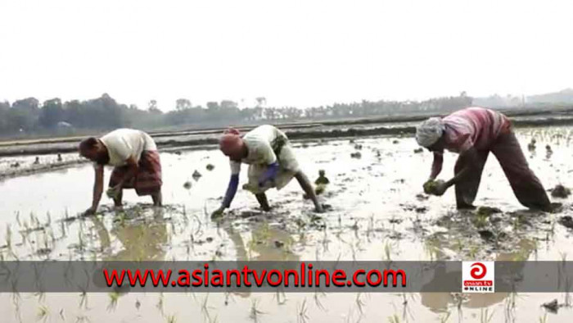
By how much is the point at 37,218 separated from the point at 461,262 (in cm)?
506

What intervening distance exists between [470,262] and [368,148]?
10.9 metres

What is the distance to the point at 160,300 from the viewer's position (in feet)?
11.0

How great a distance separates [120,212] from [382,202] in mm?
3226

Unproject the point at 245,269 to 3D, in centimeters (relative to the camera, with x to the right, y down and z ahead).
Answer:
(-31, 81, 392)

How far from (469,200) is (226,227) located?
254cm

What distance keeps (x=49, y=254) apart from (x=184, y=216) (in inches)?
62.7

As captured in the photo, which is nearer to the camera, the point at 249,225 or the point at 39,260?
the point at 39,260

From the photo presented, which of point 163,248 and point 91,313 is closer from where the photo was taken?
point 91,313

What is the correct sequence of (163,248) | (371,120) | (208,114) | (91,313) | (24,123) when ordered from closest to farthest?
(91,313) < (163,248) < (371,120) < (24,123) < (208,114)

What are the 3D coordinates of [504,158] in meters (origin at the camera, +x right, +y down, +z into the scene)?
(2.21, -0.03, 5.25)

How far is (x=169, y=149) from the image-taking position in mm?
18641

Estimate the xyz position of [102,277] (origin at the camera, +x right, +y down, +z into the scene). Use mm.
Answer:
(-1396, 880, 3936)

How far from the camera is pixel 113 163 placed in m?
5.94

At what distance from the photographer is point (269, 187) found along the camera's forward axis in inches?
221

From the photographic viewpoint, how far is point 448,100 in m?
71.6

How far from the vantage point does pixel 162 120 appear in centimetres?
6206

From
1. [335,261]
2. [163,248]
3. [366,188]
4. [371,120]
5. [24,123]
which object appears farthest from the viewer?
[24,123]

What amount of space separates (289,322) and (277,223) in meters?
2.43

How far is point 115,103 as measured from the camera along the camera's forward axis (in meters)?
51.3

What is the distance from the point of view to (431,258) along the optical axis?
379 cm

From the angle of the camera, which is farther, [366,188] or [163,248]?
[366,188]

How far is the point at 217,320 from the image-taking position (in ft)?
9.98
